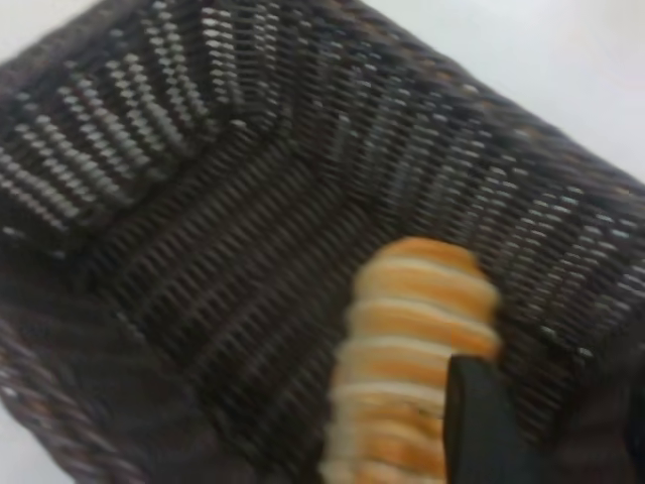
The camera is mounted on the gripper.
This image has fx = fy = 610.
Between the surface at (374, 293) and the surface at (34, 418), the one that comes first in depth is the surface at (34, 418).
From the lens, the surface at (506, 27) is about 15.6 inches away.
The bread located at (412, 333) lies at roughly 9.5 inches from the camera.
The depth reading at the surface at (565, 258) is 9.8 inches.
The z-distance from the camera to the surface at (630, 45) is 15.2 inches.
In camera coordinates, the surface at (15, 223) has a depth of 11.1 inches.
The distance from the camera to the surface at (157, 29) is 10.9 inches.
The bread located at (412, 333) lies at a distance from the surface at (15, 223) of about 7.3 inches.
